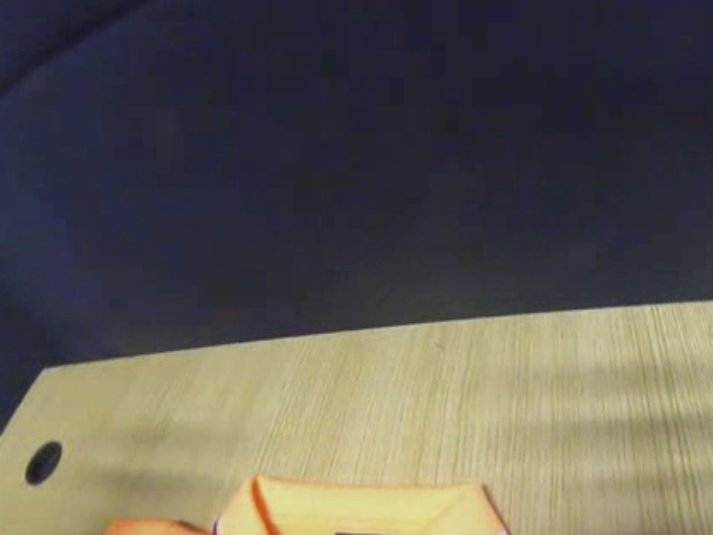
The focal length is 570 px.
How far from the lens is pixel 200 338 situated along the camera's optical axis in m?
0.454

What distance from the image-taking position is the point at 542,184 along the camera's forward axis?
281 mm

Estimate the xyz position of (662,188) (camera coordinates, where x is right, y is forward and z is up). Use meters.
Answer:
(0.156, 0.260, 0.054)

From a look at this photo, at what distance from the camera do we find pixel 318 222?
1.111 feet

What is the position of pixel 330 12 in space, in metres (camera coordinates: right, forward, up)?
(-0.023, 0.241, 0.137)

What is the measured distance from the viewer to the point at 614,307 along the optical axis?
0.329 meters

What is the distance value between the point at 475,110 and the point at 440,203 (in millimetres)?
67

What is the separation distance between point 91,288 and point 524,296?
13.90 inches

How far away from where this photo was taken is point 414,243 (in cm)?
33.3

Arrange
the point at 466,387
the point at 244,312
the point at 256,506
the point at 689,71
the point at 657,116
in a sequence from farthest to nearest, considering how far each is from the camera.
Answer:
the point at 244,312 → the point at 466,387 → the point at 256,506 → the point at 657,116 → the point at 689,71

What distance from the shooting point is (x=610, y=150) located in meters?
0.254

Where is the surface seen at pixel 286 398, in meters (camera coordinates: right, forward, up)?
(-0.050, 0.366, -0.096)

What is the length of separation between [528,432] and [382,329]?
0.152 m

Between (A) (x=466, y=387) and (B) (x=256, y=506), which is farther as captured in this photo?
(A) (x=466, y=387)

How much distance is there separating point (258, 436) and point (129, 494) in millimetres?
111

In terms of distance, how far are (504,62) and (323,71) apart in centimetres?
8.7

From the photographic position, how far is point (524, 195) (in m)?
0.289

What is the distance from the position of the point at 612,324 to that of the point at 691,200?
0.107m

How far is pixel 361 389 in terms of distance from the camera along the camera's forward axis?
0.348 meters

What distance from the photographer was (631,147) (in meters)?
0.250

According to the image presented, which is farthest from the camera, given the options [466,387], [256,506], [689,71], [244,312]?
[244,312]

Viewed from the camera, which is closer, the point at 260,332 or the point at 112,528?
the point at 112,528

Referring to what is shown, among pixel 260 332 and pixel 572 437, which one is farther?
pixel 260 332
